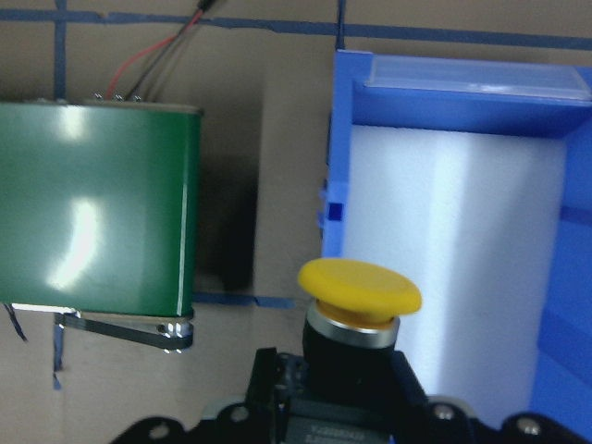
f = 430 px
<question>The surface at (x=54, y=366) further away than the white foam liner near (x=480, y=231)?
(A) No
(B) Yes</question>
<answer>(B) Yes</answer>
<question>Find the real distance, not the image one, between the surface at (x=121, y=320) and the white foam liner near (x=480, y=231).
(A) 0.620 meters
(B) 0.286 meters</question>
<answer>(B) 0.286 meters</answer>
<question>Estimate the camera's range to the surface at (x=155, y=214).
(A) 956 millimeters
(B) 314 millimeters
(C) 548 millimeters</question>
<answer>(B) 314 millimeters</answer>
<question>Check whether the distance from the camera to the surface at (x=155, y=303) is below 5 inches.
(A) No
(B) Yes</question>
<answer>(A) No</answer>
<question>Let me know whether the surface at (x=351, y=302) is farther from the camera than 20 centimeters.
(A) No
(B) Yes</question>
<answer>(A) No</answer>
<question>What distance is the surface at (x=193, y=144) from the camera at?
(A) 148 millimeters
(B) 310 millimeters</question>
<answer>(B) 310 millimeters</answer>
